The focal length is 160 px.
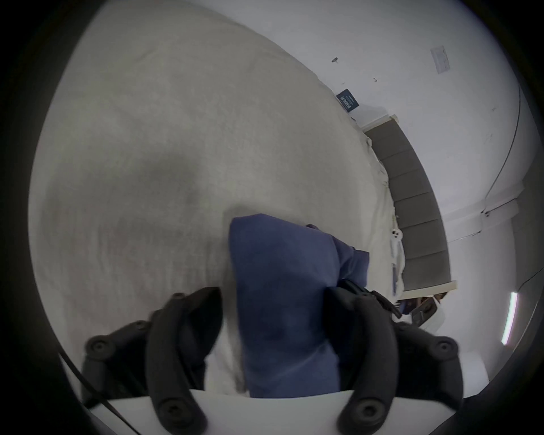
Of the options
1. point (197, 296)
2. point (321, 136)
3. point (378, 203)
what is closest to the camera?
point (197, 296)

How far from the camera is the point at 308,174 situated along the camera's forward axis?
224mm

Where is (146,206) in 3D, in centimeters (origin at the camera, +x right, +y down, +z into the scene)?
(-7.8, -0.7, 8.1)

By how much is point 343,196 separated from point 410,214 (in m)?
0.693

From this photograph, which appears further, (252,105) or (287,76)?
(287,76)

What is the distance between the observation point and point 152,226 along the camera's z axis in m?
0.081

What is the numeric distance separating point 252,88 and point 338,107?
68.4 cm

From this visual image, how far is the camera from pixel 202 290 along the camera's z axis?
0.089 meters

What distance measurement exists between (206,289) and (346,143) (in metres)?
0.535

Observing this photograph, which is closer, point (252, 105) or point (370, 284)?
point (252, 105)

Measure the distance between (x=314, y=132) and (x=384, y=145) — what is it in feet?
3.061

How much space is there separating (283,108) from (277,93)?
4.4cm

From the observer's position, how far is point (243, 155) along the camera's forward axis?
14.7 cm

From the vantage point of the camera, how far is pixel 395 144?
78.6 cm

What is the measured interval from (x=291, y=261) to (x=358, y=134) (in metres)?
0.910

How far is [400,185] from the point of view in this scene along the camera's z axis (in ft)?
2.383

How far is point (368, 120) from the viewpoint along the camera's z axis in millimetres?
973

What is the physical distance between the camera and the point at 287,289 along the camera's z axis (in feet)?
0.351

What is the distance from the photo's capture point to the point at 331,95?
2.233 feet

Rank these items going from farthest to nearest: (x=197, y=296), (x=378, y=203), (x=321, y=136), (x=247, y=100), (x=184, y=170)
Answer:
(x=378, y=203), (x=321, y=136), (x=247, y=100), (x=184, y=170), (x=197, y=296)

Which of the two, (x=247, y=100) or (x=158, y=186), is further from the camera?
(x=247, y=100)

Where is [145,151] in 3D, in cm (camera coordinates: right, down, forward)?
(-8.9, -4.7, 8.4)

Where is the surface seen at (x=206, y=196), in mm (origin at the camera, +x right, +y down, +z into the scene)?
(-48, -15, 112)
